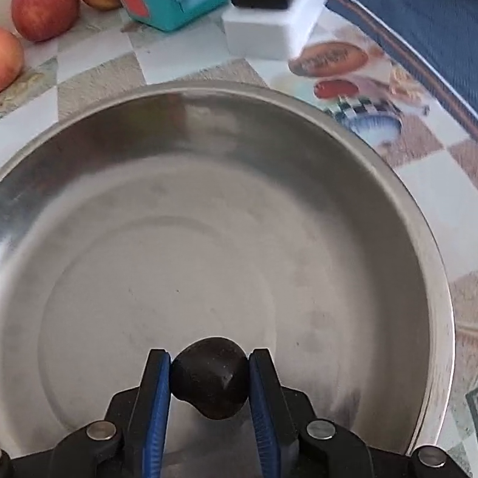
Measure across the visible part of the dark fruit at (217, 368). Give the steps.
True size ~ 2.4 cm
Edge pixels: (193, 405), (235, 343)
Size in pixels = sqrt((235 - 193)**2 + (405 - 343)**2) = 75 px
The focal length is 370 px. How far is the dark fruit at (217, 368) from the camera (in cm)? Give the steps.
Depth = focal length * true size / size in pixels = 370 * 2.4 / 75 = 11.8 cm
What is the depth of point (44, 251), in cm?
18.6
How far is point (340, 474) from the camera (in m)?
0.06
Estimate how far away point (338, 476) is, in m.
0.06
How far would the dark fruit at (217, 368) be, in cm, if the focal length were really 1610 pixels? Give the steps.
Depth = focal length * true size / size in pixels = 1610 * 2.4 / 75 = 51.5 cm
